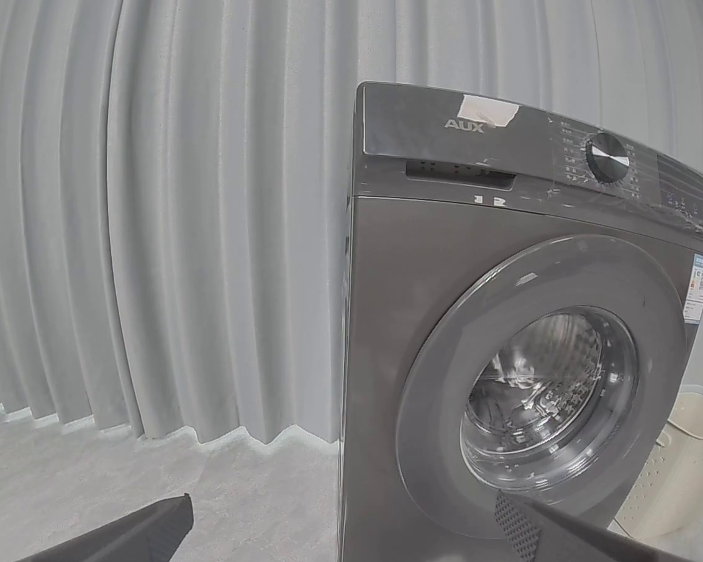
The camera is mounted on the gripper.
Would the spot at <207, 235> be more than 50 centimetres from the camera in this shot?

Yes

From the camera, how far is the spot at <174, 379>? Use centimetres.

93.6 centimetres

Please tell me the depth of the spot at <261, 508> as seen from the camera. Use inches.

26.6 inches

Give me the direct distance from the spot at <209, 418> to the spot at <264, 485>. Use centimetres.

30.2 centimetres

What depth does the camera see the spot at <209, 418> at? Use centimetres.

92.5 centimetres

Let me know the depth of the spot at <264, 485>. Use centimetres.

76.1 centimetres

